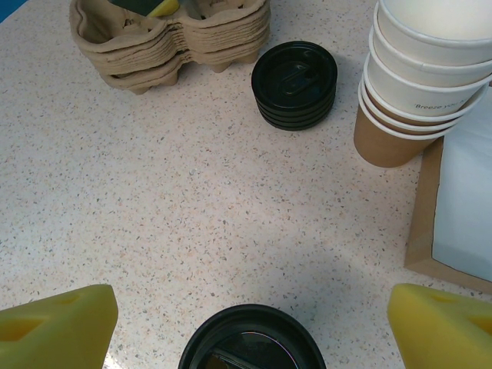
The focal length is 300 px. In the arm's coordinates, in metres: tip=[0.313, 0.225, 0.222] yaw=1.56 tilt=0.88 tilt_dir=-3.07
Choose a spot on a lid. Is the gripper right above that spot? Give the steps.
Lid: pixel (250, 342)
Going straight down, the gripper lands at: (267, 308)
Gap right in the image: about -0.010 m
Gap up in the image: about -0.018 m
Image right, in the arm's axes = (cos(yaw), sin(yaw)) = (cos(1.56), sin(1.56)) = (0.011, 1.000)
Image up, in the arm's axes = (-sin(yaw), cos(yaw)) = (-1.000, 0.011)
Move = gap right * image right + gap up * image up = -0.010 * (0.011, 1.000) + (-0.018) * (-1.000, 0.011) = (0.018, -0.010) m
Goal = tip + move = (0.313, 0.225) + (0.018, -0.010) = (0.331, 0.215) m
Length of the move = sqrt(0.018^2 + (-0.010)^2) = 0.021 m
Lined up (within 0.02 m)? 0.021 >= 0.02, so no
